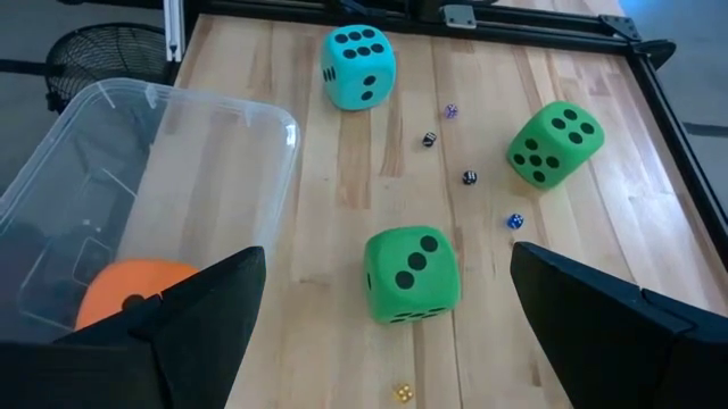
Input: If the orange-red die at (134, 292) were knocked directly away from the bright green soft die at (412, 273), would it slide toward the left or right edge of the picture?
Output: Left
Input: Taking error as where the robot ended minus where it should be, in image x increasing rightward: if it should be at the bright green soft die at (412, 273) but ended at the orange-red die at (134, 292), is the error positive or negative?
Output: Negative
